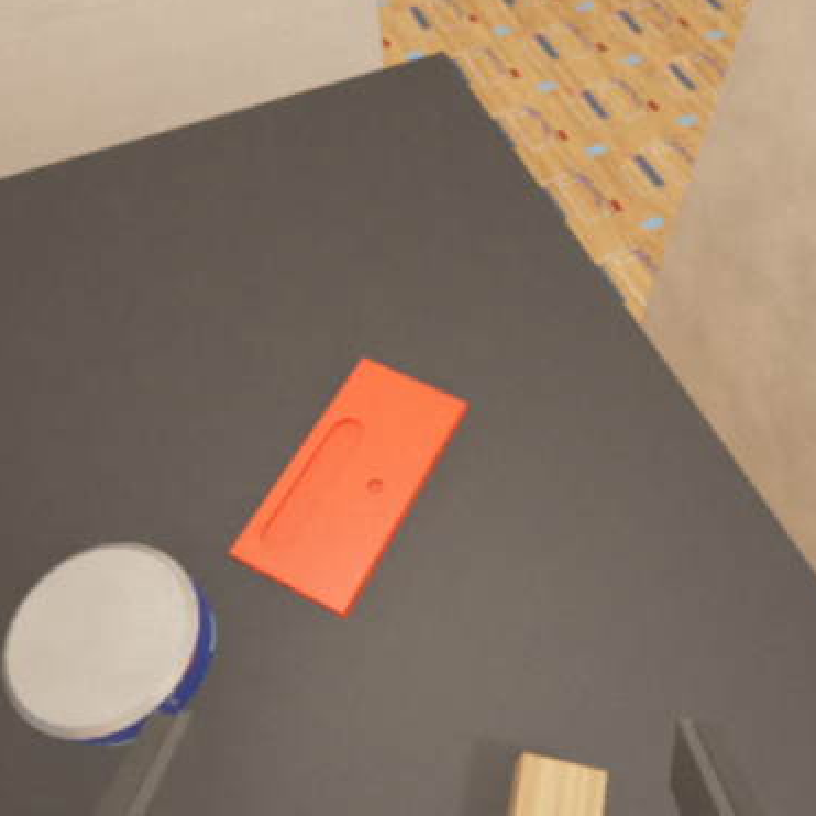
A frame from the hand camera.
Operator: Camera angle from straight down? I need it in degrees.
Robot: 30 deg
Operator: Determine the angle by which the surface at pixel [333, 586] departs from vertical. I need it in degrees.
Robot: 90 deg
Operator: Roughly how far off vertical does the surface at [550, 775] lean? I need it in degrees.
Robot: 90 deg
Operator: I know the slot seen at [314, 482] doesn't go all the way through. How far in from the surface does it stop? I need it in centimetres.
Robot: 0.5cm
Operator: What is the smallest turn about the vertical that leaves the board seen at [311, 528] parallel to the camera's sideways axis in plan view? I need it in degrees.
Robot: 61 deg
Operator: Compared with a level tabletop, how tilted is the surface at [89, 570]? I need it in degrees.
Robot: 0 deg
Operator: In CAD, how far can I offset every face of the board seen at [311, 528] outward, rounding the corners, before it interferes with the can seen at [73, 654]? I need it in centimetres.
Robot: 2.1cm
